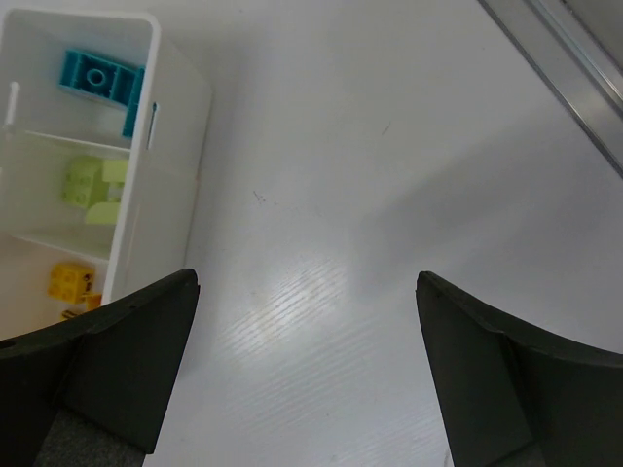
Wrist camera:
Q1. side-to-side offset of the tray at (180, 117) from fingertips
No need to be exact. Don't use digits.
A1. eleven centimetres left

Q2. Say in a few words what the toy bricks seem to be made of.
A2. Hard plastic

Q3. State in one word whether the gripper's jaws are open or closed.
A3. Open

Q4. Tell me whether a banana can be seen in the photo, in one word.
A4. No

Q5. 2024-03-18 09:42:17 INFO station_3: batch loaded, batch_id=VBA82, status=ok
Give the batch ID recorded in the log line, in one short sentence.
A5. The batch ID is VBA82.

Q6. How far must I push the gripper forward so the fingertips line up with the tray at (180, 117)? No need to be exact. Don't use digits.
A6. eighteen centimetres

